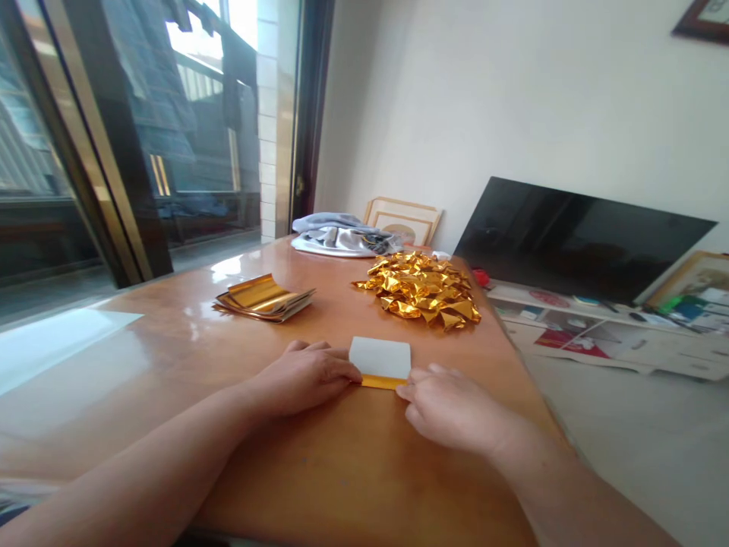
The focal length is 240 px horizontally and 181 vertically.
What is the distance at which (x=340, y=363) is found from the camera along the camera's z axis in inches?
12.29

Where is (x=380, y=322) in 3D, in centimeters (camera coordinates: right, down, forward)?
(3.9, 14.7, 53.3)

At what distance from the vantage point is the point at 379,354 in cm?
40.9

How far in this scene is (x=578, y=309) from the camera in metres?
1.351

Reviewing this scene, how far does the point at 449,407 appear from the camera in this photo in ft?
0.725

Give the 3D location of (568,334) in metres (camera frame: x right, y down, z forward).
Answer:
(1.486, 0.595, 1.573)

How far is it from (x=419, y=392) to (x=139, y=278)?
0.926 metres

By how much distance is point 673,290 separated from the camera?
1.434 metres

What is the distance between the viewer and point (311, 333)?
47.0 centimetres

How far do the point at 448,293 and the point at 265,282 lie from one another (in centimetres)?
44.4

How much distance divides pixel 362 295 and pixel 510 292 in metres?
1.222

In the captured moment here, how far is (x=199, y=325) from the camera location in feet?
1.525

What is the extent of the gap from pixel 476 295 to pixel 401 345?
42.4 cm

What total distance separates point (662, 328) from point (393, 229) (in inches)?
76.41

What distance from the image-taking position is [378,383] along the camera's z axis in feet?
1.167

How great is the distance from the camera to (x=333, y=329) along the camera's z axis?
487mm

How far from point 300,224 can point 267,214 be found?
0.647 meters

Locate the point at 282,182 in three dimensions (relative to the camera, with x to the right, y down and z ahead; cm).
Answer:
(-43.6, -65.8, 141.8)
